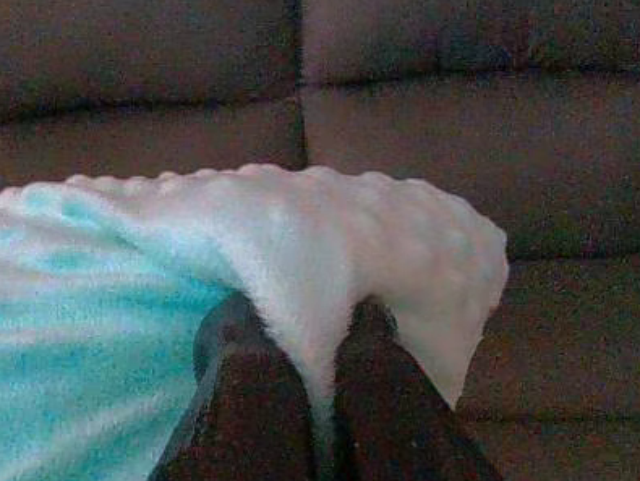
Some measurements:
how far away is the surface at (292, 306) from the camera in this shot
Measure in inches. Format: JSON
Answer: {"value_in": 3.4}
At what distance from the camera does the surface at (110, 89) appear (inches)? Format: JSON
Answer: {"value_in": 34.8}
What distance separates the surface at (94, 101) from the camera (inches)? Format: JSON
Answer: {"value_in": 35.1}
